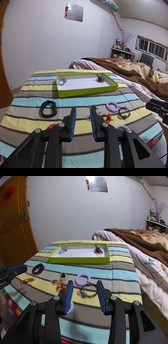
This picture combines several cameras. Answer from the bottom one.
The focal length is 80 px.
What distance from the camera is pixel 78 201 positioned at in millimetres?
1131

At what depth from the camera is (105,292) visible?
86mm

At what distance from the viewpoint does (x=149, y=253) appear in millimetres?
457

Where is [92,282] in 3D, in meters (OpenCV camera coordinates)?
(0.027, 0.071, 0.250)

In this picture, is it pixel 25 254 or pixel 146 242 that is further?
pixel 25 254

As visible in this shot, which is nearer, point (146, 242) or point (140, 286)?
point (140, 286)

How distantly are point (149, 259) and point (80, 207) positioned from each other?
1.326 metres

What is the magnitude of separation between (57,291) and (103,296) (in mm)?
189

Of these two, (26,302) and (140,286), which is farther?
(140,286)

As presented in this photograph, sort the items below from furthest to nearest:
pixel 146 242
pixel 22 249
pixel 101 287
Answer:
pixel 22 249 > pixel 146 242 > pixel 101 287

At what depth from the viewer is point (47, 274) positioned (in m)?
0.300

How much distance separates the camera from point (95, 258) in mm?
312

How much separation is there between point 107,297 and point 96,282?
0.560ft

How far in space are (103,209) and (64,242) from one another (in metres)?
1.208

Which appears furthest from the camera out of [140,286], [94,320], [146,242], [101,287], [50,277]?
[146,242]

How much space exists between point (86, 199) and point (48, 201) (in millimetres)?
686

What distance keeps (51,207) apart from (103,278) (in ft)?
4.683

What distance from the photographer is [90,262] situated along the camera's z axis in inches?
12.82

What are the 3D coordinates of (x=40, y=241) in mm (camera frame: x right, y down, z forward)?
(-843, -357, 1345)

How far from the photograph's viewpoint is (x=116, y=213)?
1.363 m

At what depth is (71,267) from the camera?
1.068 feet

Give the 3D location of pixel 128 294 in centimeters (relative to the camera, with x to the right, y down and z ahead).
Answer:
(12.7, 9.7, 18.4)

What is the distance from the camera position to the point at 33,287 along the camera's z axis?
0.785 ft
